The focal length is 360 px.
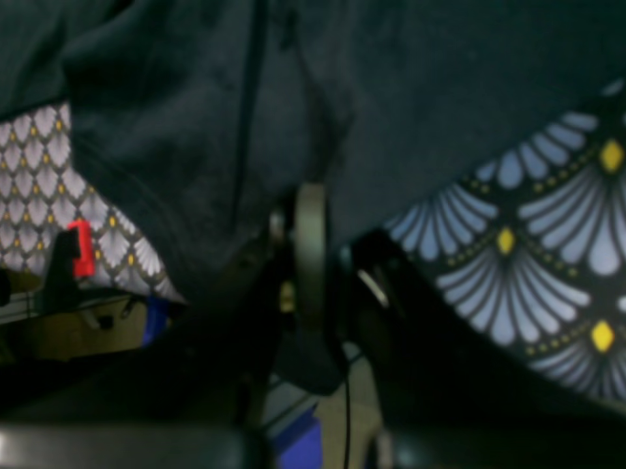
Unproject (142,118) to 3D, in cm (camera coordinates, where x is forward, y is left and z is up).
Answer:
(16.3, 7.7, 5.3)

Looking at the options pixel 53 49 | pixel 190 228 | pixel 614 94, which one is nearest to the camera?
pixel 614 94

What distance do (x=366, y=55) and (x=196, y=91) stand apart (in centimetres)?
7.7

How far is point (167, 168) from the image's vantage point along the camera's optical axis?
160 millimetres

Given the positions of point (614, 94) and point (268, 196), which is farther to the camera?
point (268, 196)

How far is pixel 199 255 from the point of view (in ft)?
0.48

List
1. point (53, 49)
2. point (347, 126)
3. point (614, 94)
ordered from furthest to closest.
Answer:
point (53, 49)
point (347, 126)
point (614, 94)

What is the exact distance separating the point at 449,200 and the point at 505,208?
0.54 inches

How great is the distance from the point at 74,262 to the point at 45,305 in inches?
1.09

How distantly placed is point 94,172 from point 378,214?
0.15 meters

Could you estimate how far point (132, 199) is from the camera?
17.3 centimetres

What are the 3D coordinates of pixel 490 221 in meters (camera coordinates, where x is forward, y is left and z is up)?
(0.092, -0.046, 0.004)

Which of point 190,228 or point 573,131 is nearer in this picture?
point 573,131

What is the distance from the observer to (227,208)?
136 mm

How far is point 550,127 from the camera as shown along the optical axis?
83mm

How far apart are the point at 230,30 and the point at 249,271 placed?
0.330ft

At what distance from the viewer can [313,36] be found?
0.11m

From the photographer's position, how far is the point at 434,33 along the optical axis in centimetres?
9.1

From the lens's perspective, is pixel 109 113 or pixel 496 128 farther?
pixel 109 113

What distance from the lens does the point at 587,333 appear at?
0.08 meters

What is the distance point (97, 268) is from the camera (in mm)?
213

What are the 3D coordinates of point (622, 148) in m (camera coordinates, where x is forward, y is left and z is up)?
(0.076, -0.068, 0.019)

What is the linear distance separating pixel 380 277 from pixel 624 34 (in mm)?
75
